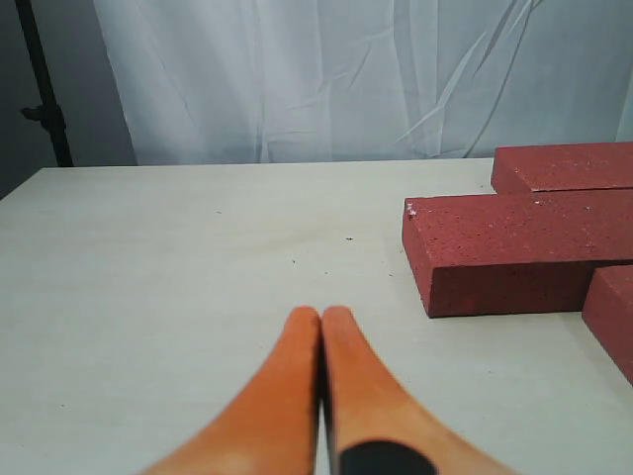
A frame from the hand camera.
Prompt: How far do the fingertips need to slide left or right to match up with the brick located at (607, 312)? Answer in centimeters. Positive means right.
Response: +21.4

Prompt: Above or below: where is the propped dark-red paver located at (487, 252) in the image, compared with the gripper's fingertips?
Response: Above.

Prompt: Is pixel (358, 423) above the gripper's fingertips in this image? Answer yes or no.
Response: No.

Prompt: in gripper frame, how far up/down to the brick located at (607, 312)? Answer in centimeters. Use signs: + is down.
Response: +12.2

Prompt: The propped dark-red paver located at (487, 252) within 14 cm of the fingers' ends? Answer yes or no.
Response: No.

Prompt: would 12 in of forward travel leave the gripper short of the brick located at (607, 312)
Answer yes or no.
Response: No.

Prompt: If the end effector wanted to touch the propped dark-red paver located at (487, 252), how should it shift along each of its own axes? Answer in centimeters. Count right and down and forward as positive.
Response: +13.6, +9.4, +25.7

